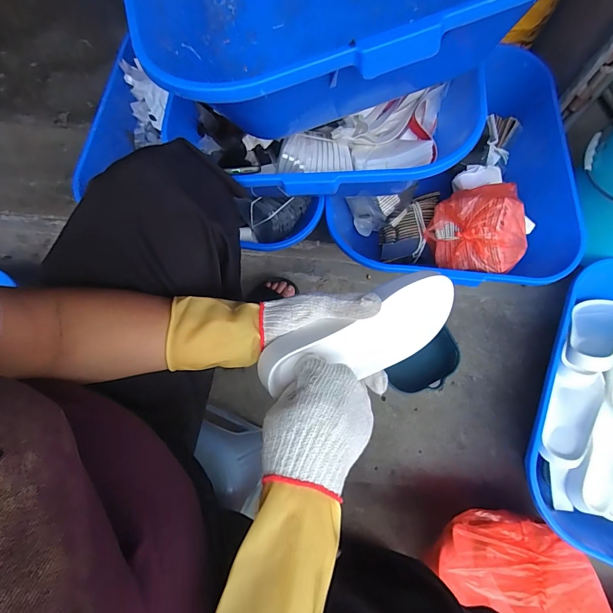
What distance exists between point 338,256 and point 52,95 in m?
0.993

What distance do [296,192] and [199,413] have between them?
35.1 cm

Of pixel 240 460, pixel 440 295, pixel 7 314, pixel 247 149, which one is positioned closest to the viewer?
pixel 7 314

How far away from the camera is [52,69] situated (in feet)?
3.618

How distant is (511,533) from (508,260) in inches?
19.90

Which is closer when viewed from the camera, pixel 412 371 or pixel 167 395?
pixel 167 395

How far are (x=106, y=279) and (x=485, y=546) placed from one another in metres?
0.738

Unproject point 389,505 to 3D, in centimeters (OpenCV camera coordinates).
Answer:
(18.0, 43.2, 78.3)

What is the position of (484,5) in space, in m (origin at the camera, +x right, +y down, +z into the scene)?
(0.166, -0.281, 0.337)

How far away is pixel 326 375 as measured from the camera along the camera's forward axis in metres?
0.342

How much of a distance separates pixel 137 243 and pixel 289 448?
285 millimetres

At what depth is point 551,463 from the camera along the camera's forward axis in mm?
688

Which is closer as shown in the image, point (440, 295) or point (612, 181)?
point (440, 295)

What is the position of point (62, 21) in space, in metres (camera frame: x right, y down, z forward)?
(-0.779, -0.908, 1.150)

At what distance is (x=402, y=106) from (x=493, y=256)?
327 millimetres

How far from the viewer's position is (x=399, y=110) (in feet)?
2.125

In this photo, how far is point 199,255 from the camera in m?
0.429

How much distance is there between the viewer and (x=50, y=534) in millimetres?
166

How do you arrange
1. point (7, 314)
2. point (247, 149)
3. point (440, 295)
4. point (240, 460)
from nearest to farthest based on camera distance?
point (7, 314)
point (440, 295)
point (240, 460)
point (247, 149)

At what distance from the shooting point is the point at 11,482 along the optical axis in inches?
6.52

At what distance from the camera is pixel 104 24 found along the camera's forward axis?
1113mm

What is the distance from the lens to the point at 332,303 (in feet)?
1.276

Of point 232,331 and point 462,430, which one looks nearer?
point 232,331
